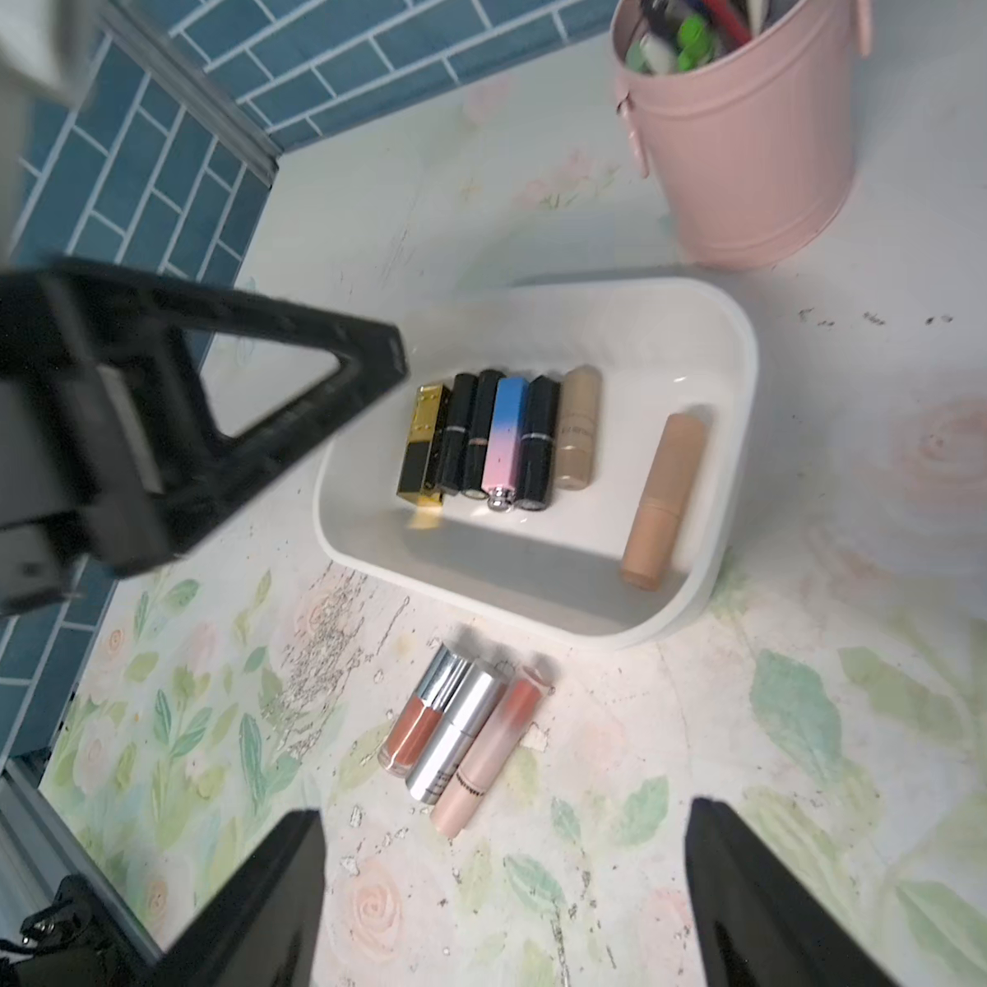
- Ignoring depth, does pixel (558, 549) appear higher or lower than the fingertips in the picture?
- Pixel (558, 549) is higher in the picture.
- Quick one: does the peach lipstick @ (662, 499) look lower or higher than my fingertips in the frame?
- The peach lipstick @ (662, 499) is higher in the frame.
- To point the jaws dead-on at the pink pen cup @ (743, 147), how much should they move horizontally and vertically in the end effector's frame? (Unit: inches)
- Aligning the claw with the pink pen cup @ (743, 147) in the gripper frame takes 4.4 inches to the right and 4.4 inches up.
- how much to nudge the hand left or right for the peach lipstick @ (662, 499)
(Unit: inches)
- The lateral offset of the peach lipstick @ (662, 499) from the gripper fingertips is 3.4 inches to the right.
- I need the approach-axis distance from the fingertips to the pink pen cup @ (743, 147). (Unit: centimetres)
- The approach depth from the fingertips to the pink pen cup @ (743, 147) is about 22.9 centimetres.
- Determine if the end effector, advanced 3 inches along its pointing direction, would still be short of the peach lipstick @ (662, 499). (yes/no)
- yes
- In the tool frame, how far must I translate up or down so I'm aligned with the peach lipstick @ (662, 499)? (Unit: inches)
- In the gripper's own frame, the vertical correction needed to align with the peach lipstick @ (662, 499) is 1.3 inches down.
